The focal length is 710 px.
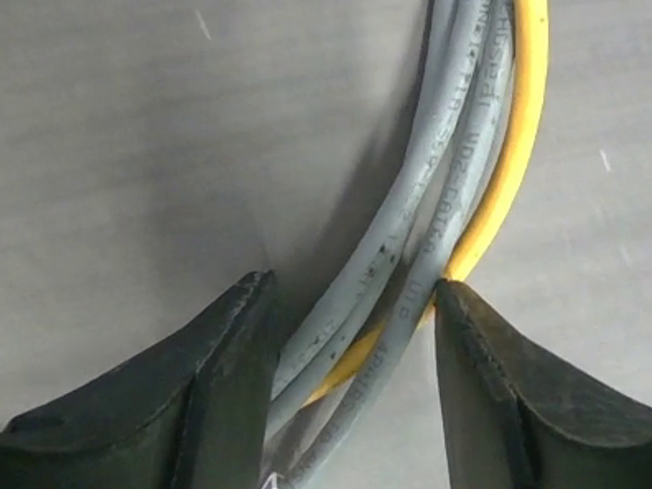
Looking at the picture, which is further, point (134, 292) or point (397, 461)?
point (397, 461)

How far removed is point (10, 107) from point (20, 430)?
0.076 meters

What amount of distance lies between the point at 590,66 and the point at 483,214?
0.044 m

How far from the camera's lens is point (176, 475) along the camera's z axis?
0.255 feet

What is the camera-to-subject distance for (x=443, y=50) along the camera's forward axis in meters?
0.140

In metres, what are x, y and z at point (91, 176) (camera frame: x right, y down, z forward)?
(-0.044, -0.013, 0.136)

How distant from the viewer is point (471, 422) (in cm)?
9.6

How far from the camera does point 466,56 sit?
0.136 metres

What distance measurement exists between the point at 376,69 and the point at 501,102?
0.026 metres

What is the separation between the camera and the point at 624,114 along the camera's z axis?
160 millimetres

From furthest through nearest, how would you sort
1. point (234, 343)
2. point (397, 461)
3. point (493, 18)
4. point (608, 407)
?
1. point (397, 461)
2. point (493, 18)
3. point (234, 343)
4. point (608, 407)

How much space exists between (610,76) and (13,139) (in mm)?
125

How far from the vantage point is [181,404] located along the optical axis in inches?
3.31

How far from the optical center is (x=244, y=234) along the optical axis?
147 mm

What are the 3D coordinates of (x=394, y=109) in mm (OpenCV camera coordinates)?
(14, -28, 147)

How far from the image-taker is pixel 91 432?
2.83 inches

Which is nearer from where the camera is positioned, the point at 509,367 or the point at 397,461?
the point at 509,367

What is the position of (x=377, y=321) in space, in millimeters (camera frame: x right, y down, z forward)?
(12, 17, 158)

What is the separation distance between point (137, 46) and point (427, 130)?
0.057 metres

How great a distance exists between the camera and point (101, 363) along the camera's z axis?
148 millimetres

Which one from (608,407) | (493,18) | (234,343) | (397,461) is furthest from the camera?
(397,461)

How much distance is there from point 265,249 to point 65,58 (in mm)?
53

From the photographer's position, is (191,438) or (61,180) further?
(61,180)
